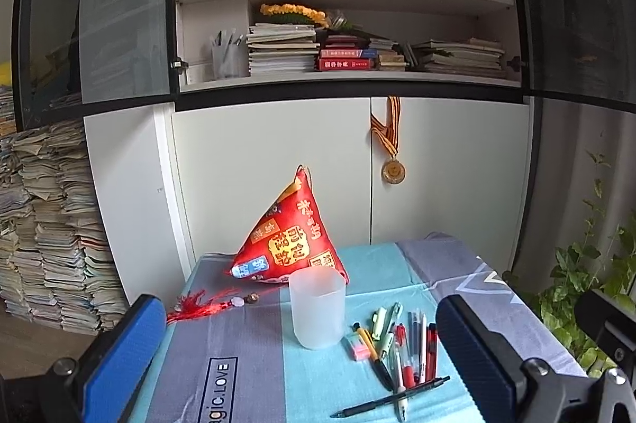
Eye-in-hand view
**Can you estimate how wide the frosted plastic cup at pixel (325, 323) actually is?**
Roughly 0.067m.

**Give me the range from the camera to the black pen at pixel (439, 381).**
Roughly 0.327m.

